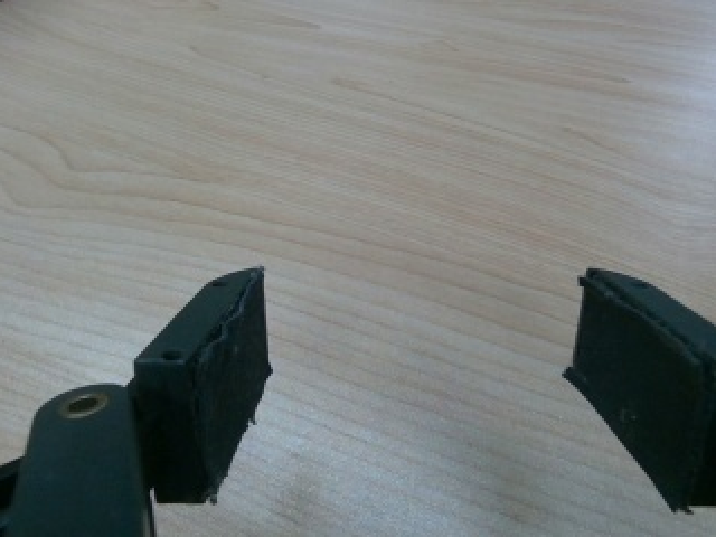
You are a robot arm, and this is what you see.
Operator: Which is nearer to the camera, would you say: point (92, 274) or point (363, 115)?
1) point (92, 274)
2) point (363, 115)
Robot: 1
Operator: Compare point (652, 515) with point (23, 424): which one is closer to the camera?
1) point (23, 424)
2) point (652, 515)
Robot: 2
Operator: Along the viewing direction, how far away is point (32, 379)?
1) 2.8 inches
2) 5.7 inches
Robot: 2
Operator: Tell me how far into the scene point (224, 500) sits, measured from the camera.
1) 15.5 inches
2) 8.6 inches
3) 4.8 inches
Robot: 3
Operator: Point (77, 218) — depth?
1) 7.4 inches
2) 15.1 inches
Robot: 1
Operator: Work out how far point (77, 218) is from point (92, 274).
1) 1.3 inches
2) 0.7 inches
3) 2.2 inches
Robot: 1
